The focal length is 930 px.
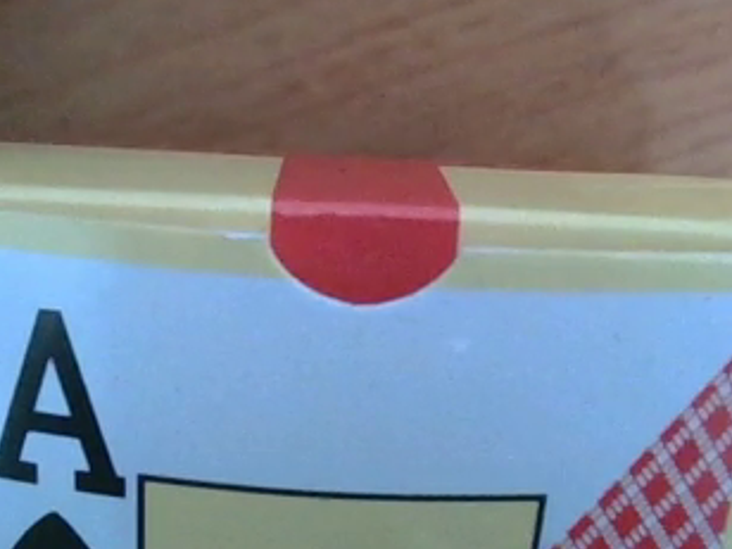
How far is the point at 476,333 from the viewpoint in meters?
0.063

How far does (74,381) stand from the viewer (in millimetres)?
63

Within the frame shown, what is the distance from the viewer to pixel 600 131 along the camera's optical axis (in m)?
0.092

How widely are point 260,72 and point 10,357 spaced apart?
0.132 feet

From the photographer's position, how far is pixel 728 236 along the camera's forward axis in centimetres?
6.3

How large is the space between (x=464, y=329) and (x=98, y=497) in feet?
0.094

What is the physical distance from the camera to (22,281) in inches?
2.41

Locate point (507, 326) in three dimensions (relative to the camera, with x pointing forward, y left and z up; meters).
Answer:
(0.063, -0.009, -0.003)

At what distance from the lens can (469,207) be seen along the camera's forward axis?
0.202ft

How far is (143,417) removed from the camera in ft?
0.209

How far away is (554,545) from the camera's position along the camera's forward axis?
2.68 inches

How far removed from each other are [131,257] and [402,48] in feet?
0.133

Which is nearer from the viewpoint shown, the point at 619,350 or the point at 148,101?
the point at 619,350

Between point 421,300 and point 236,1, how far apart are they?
0.042 meters

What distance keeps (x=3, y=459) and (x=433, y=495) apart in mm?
31

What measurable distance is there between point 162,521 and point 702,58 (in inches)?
2.57

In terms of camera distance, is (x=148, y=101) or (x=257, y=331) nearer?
(x=257, y=331)

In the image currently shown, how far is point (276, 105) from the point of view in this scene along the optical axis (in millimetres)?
91

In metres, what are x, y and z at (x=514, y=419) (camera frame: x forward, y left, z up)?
(0.065, -0.010, -0.010)

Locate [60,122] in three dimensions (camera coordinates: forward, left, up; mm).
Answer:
(91, 31, 15)

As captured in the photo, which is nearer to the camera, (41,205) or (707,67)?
(41,205)
